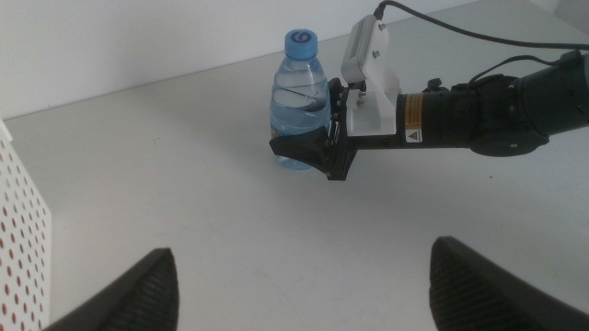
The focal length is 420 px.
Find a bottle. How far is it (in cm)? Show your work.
Location: (299, 104)
Edge pixels: (300, 29), (300, 133)
Size in pixels = 133 − 29 = 104 px
Physical size ≈ 10.2 cm
Distance = focal length × physical size / size in pixels = 420 × 10.2 / 104 = 41.2 cm
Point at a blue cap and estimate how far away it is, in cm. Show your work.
Location: (301, 38)
Edge pixels: (284, 45), (317, 45)
Size in pixels = 317 − 284 = 33 px
Physical size ≈ 2.9 cm
Distance = focal length × physical size / size in pixels = 420 × 2.9 / 33 = 36.9 cm
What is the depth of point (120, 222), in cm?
44.4
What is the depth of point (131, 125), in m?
0.549
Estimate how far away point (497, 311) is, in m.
0.085
